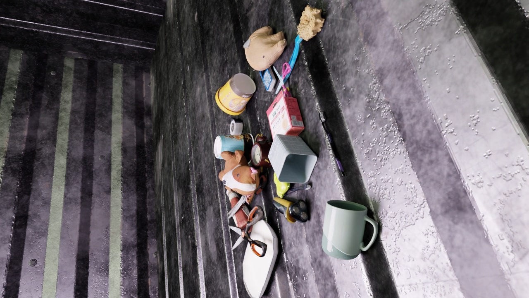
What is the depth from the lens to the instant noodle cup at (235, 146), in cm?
134.0
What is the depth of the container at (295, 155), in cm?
100.3
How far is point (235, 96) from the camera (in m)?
1.297
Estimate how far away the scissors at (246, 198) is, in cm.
127.6
